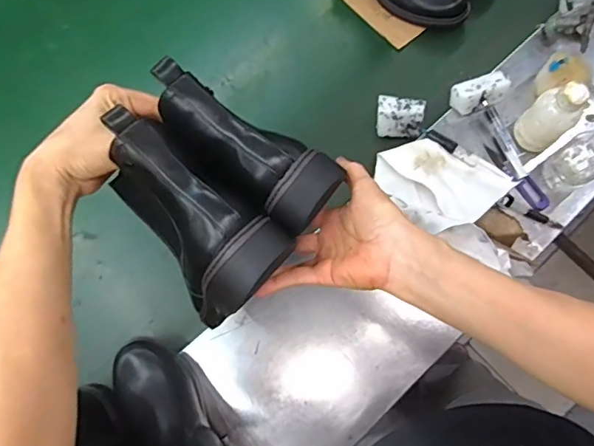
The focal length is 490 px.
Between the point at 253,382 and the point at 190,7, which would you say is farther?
the point at 190,7

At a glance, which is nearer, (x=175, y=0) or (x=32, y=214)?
(x=32, y=214)

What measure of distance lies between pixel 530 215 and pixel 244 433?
1.560ft

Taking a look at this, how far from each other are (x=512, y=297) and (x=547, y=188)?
0.384m

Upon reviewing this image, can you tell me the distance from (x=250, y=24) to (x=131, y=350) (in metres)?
0.542

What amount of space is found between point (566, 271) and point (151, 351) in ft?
4.145

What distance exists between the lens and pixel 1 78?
0.818 metres

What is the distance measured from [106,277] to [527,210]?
0.596 metres

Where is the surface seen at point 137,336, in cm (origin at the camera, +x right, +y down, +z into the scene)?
(-20.8, 15.0, 68.7)

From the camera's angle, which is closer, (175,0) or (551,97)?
(551,97)

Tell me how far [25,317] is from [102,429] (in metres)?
0.336

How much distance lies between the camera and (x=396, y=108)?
0.686m

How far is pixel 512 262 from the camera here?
2.004ft

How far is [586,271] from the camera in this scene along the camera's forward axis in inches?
55.45

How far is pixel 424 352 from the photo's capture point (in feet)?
2.063

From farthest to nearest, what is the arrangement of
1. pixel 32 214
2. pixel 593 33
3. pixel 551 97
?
pixel 593 33
pixel 551 97
pixel 32 214

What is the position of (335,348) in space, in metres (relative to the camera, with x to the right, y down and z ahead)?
(0.055, 0.162, 0.651)

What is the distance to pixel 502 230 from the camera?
649 mm

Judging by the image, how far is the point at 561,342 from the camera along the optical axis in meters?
0.344

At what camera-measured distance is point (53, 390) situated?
0.314 metres

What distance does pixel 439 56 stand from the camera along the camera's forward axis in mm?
766

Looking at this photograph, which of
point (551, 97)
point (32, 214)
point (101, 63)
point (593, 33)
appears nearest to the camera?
point (32, 214)

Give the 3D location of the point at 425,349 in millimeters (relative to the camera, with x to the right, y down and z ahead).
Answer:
(169, 161, 629)
